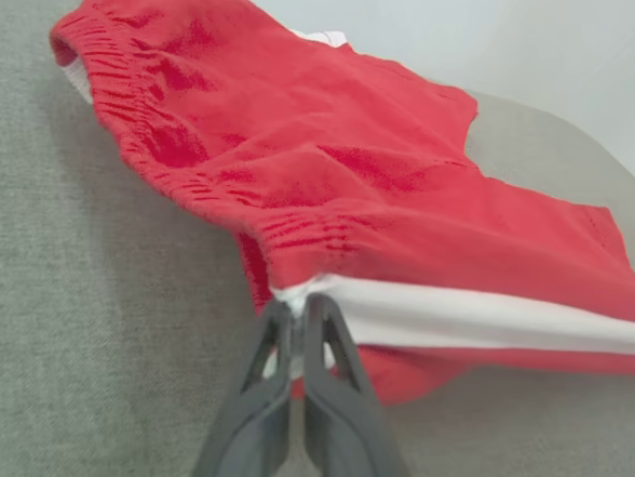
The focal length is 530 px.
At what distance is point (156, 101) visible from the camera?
0.679 feet

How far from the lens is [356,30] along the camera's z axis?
647 mm

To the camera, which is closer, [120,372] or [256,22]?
[120,372]

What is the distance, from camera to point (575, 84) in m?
0.86

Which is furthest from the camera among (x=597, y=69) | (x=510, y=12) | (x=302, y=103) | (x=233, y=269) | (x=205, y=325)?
(x=597, y=69)

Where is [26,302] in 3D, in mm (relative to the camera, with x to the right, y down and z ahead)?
(-87, 19, 151)

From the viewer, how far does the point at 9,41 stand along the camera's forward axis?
24.1 cm

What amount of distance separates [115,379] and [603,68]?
926 millimetres

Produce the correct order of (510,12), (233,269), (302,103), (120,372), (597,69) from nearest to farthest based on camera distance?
(120,372) < (233,269) < (302,103) < (510,12) < (597,69)

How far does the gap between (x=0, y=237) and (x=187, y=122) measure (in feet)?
0.27

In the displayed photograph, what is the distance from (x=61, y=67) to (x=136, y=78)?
0.04 m

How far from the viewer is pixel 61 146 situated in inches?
8.01

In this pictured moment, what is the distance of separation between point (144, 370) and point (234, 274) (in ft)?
0.18

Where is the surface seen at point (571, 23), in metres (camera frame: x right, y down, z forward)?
(0.355, -0.298, 0.776)

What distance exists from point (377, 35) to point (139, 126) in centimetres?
53.4

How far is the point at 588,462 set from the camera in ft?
0.75

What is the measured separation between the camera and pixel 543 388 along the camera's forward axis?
246 millimetres

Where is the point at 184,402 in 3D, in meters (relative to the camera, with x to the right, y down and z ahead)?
(-0.040, 0.050, 0.153)

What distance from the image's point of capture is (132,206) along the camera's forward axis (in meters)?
0.20

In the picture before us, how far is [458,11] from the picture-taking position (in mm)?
687

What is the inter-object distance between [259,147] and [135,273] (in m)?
0.07

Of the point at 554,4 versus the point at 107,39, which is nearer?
the point at 107,39

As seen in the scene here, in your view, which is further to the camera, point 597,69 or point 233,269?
point 597,69
